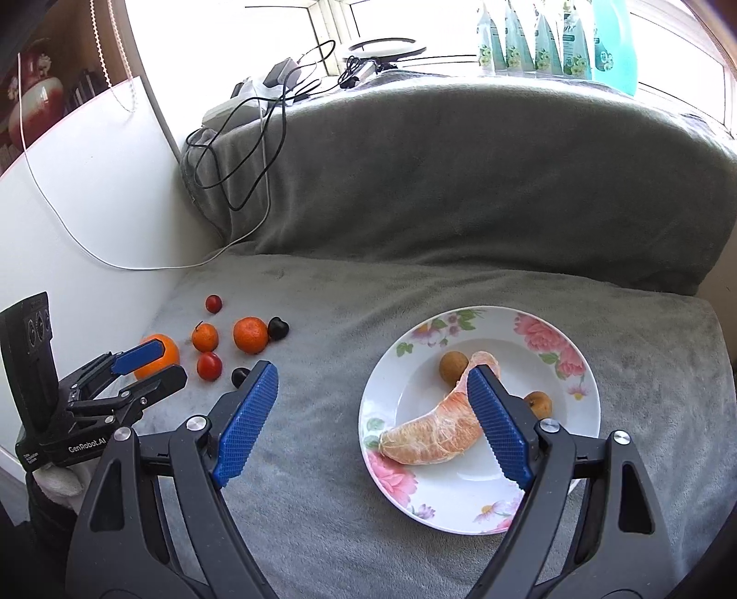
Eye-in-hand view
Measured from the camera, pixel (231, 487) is 0.19 meters away.
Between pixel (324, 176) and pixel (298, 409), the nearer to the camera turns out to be pixel (298, 409).
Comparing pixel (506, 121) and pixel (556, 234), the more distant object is pixel (556, 234).
